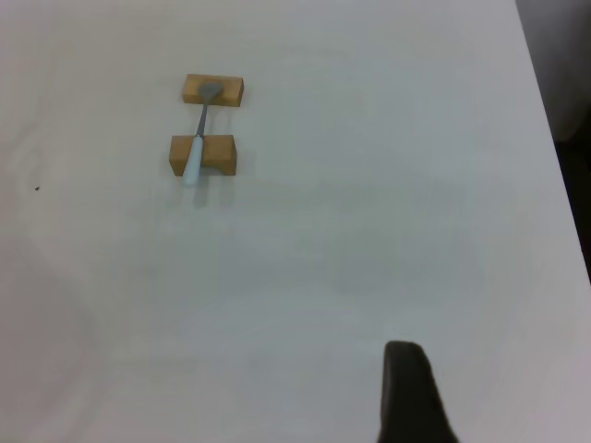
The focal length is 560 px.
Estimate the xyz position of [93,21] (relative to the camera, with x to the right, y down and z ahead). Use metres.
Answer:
(-0.243, -0.253, 0.699)

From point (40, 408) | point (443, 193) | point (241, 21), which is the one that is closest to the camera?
point (40, 408)

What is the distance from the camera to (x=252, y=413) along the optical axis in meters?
0.474

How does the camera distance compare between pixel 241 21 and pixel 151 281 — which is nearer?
pixel 151 281

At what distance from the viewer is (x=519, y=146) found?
600mm

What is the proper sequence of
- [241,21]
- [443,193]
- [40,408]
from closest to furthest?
[40,408]
[443,193]
[241,21]

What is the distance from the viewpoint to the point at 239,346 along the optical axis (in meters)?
0.502

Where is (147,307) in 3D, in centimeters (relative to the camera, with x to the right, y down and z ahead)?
(-13.2, 7.5, 52.0)

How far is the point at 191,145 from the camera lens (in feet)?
1.825

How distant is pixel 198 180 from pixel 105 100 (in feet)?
0.512

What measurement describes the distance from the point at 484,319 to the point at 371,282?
0.344 feet

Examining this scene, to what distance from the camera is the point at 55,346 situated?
1.653ft

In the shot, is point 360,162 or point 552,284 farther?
point 360,162

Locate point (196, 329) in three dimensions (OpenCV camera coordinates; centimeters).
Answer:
(-8.6, 9.4, 51.0)

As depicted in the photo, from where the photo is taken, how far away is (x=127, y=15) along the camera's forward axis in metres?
0.703

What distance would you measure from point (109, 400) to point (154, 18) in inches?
18.13

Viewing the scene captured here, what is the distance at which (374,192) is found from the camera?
1.890ft

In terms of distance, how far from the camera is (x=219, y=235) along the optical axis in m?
0.555

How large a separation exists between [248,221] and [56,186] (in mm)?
204

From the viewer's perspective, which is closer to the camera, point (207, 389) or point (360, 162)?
point (207, 389)

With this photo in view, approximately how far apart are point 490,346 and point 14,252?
0.454 metres

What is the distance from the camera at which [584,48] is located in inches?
44.33

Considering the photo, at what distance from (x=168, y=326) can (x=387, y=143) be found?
0.970ft
